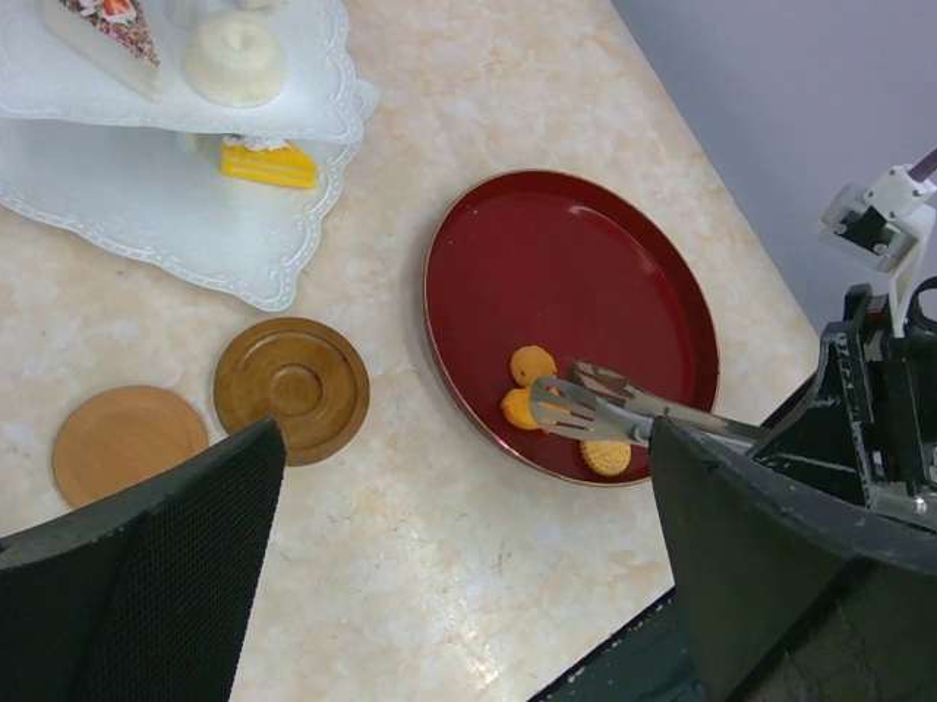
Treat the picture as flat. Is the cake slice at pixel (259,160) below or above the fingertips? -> Above
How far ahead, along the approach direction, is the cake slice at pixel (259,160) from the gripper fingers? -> Approx. 344 mm
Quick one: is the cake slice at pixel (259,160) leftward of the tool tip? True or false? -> True
